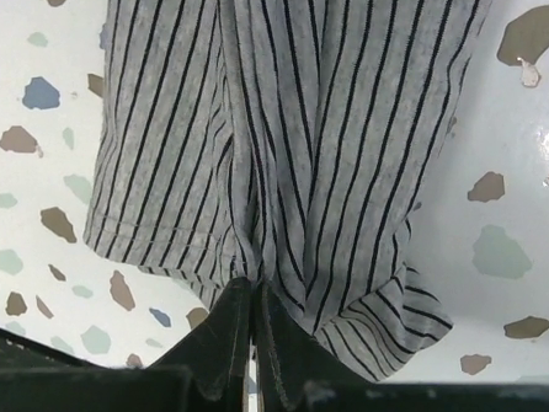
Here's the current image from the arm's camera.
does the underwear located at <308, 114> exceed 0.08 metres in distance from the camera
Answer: yes
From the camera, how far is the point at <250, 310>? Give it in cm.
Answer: 11.7 centimetres
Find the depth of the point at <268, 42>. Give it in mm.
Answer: 136 millimetres
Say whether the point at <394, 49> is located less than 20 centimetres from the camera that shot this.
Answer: yes
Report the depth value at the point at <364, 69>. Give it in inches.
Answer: 5.4 inches
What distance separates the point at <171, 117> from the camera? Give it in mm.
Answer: 164 millimetres
